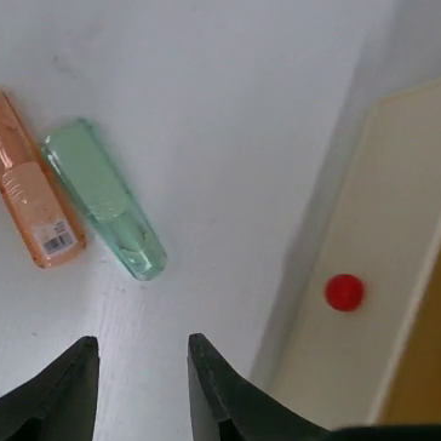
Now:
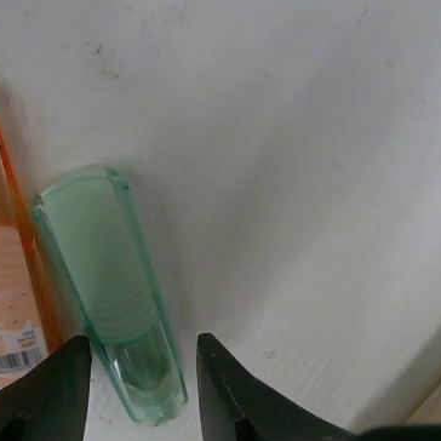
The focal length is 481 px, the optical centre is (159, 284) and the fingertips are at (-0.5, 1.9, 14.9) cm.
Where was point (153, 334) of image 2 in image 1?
[130, 214]
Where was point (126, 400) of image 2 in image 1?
[126, 260]
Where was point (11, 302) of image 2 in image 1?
[44, 206]
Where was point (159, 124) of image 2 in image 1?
[99, 89]
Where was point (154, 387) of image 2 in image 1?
[140, 247]
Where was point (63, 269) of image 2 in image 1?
[68, 182]
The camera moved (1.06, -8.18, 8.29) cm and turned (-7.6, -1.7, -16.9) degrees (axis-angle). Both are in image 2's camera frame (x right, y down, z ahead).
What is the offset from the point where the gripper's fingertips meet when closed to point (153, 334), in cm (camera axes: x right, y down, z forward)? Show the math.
Same point in image 1: (130, 214)
Lens distortion: small
Corrected for the turn = (130, 214) rotated by (7.6, 1.7, 16.9) degrees = (175, 145)
Shift in y = 145 - 334 = -189 px
Pixels from centre = 145 - 284 = -139 px
Depth = (focal length * move down - pixels from centre * move ahead) / shift = (481 * (-8.18) - (-139) * 8.29) / (-189) = (-3934.58 - (-1152.31)) / (-189) = -2782.27 / (-189) = 14.7 cm
Right of the camera = (x - centre x) * depth / focal length = (153 - 159) * 14.7 / 481 = -0.2 cm
Down from the camera = (y - centre y) * depth / focal length = (334 - 284) * 14.7 / 481 = 1.5 cm
Offset = (right, down, depth) - fingertips = (-0.2, 1.5, 14.7) - (-0.5, 1.9, 14.9) = (0.3, -0.4, -0.2) cm
Between the fingers? yes
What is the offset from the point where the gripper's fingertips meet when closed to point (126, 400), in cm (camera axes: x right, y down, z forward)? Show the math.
Same point in image 1: (126, 260)
Lens distortion: small
Corrected for the turn = (126, 260) rotated by (7.6, 1.7, 16.9) degrees = (158, 190)
Shift in y = 190 - 400 = -210 px
Pixels from centre = 190 - 284 = -94 px
Depth = (focal length * move down - pixels from centre * move ahead) / shift = (481 * (-8.18) - (-94) * 8.29) / (-210) = (-3934.58 - (-779.26)) / (-210) = -3155.32 / (-210) = 15.0 cm
Right of the camera = (x - centre x) * depth / focal length = (126 - 159) * 15.0 / 481 = -1.0 cm
Down from the camera = (y - centre y) * depth / focal length = (400 - 284) * 15.0 / 481 = 3.6 cm
Offset = (right, down, depth) - fingertips = (-1.0, 3.6, 15.0) - (-0.5, 1.9, 14.9) = (-0.5, 1.7, 0.1) cm
Between the fingers? maybe
